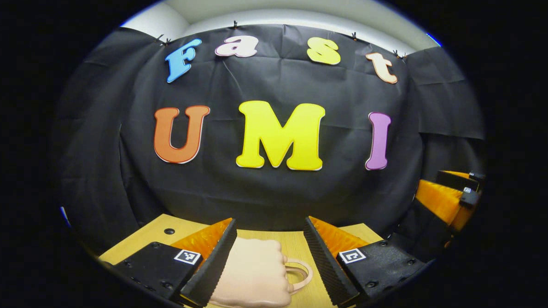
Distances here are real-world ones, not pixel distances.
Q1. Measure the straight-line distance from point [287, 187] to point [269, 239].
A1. 25.8 cm.

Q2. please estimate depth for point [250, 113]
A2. 52.4 cm.

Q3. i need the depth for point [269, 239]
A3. 48.9 cm.

